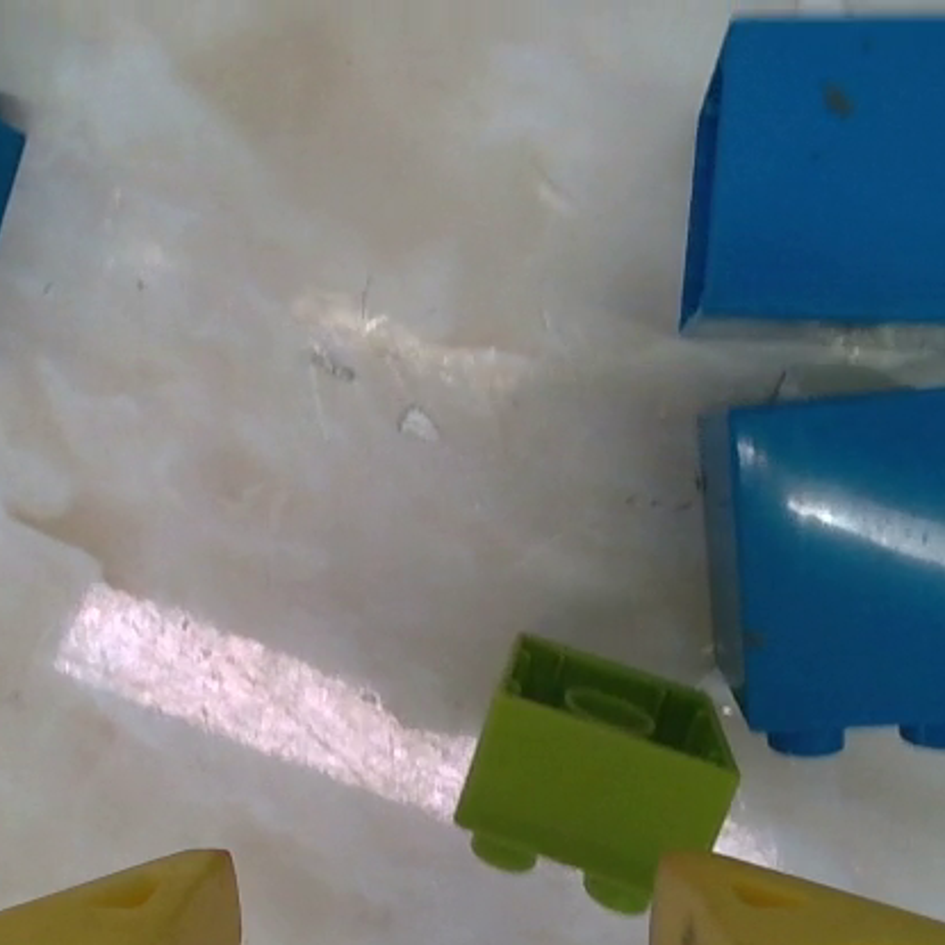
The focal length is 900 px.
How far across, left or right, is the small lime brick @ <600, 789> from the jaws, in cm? That's 1.9 centimetres right.
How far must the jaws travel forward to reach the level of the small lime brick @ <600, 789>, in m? Still 0.018 metres.
